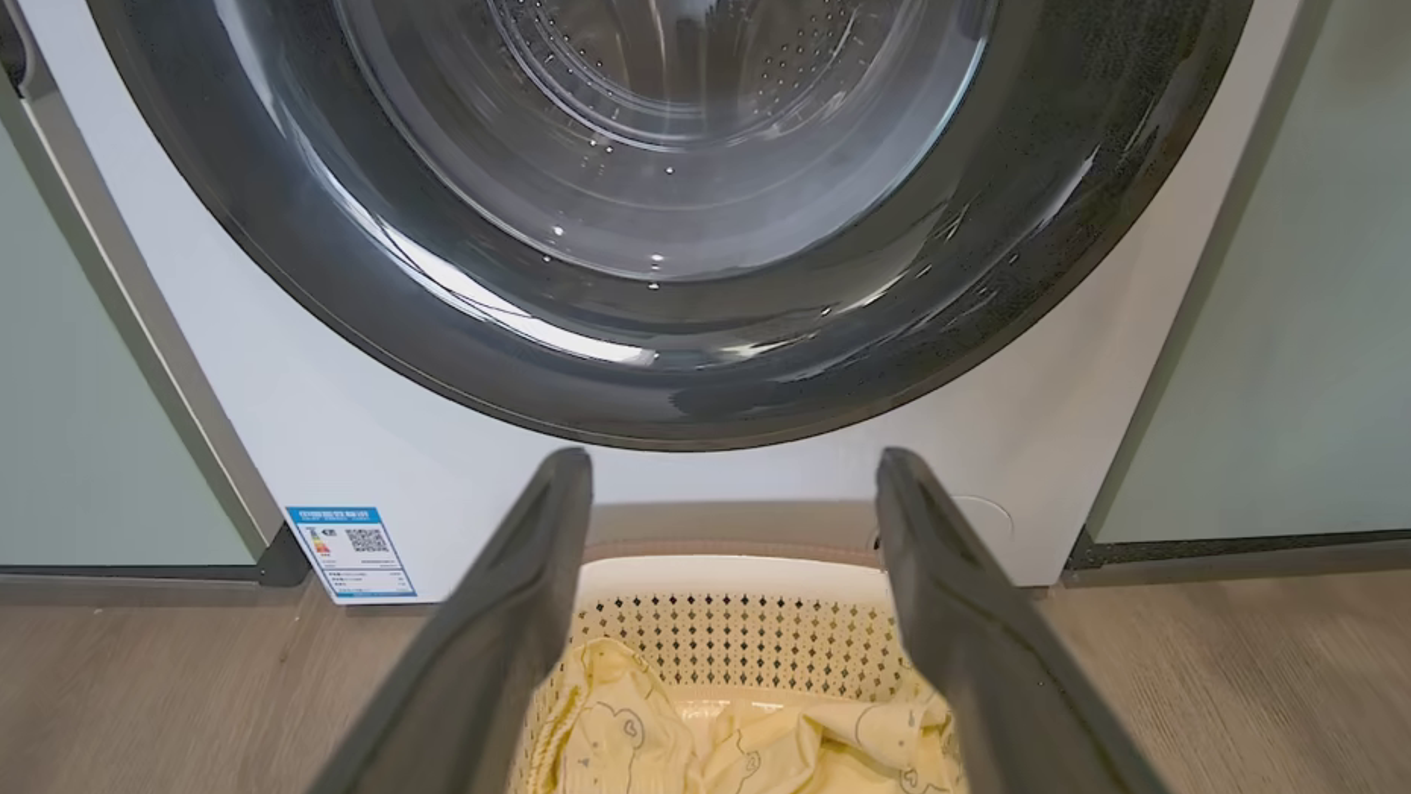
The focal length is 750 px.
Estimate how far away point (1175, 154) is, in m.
0.33
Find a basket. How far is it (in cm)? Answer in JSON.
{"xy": [742, 579], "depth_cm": 51.5}
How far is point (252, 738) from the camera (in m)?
0.56
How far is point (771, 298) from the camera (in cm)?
40.6
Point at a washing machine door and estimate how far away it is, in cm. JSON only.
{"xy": [680, 384], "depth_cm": 42.3}
